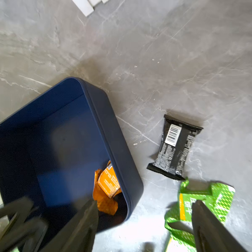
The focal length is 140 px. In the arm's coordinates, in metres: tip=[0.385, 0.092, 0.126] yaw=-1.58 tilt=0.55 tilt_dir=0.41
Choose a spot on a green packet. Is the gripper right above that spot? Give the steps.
Green packet: at (217, 196)
Spot straight below the gripper: (158, 168)
Error right in the picture ≈ 0.077 m
Error up in the picture ≈ -0.033 m
Picture right, in the arm's axes = (cos(yaw), sin(yaw)) = (cos(-1.58), sin(-1.58)) = (-0.009, -1.000)
Picture up, in the arm's axes = (-sin(yaw), cos(yaw)) = (1.000, -0.009)
Move = error right · picture right + error up · picture up = 0.077 · (-0.009, -1.000) + (-0.033) · (1.000, -0.009) = (-0.034, -0.077) m
Goal = tip + move = (0.385, 0.092) + (-0.034, -0.077) = (0.351, 0.015) m
Length of the move = √((-0.034)² + (-0.077)²) = 0.084 m
Lined up (within 0.02 m)? 0.084 ≥ 0.02, so no
